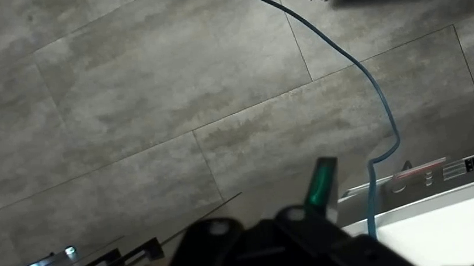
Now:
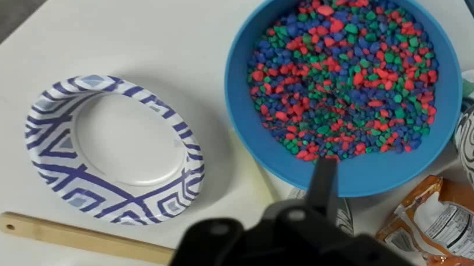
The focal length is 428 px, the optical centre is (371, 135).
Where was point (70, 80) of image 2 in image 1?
out of view
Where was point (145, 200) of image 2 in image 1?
out of view
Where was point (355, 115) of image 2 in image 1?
out of view
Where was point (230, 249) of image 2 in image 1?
on the gripper
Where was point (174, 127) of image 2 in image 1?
out of view
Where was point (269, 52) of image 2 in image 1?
out of view
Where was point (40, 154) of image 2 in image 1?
out of view
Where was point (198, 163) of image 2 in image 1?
out of view
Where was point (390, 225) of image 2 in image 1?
out of view
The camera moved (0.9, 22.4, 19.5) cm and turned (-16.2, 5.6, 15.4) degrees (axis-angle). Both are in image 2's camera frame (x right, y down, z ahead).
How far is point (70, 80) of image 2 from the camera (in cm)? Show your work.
In image 1: out of view, so can't triangulate
Depth ≈ 34.6 cm
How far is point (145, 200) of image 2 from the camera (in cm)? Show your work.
In image 1: out of view, so can't triangulate
Depth ≈ 42.0 cm
